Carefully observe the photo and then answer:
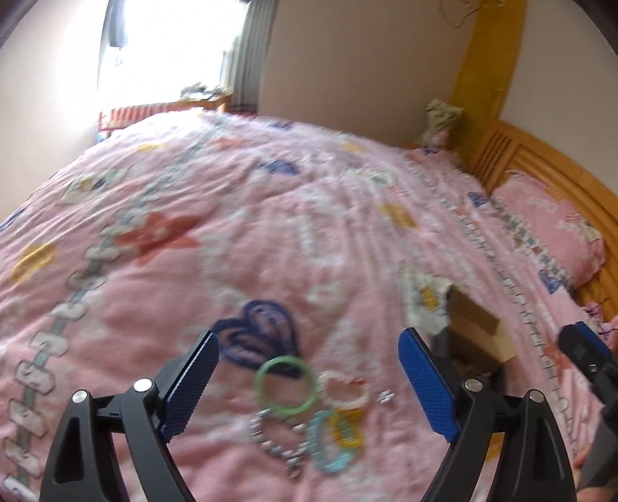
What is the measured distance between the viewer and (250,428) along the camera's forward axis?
0.216 m

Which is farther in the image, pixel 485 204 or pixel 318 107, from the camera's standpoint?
pixel 318 107

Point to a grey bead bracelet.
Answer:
(276, 438)

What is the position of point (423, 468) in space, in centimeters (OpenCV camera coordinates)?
(14.3, 26.0, 19.6)

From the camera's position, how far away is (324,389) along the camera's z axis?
27.6 centimetres

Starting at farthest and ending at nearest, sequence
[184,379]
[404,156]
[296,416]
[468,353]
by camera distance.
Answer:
[404,156], [468,353], [296,416], [184,379]

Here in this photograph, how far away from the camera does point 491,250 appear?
0.655 metres

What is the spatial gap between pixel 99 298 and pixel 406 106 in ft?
6.848

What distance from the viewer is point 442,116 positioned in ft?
4.766

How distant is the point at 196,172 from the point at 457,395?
2.248 feet

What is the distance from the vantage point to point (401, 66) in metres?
1.450

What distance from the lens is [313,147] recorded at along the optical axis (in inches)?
38.56

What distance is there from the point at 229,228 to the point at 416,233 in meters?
0.454

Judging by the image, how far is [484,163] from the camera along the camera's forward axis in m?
1.240

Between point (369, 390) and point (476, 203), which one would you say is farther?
point (476, 203)

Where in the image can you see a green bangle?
(284, 385)

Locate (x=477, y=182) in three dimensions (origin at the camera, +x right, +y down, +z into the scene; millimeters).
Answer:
(883, -378, 1076)

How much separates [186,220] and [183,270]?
0.444 ft

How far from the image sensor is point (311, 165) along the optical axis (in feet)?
2.606
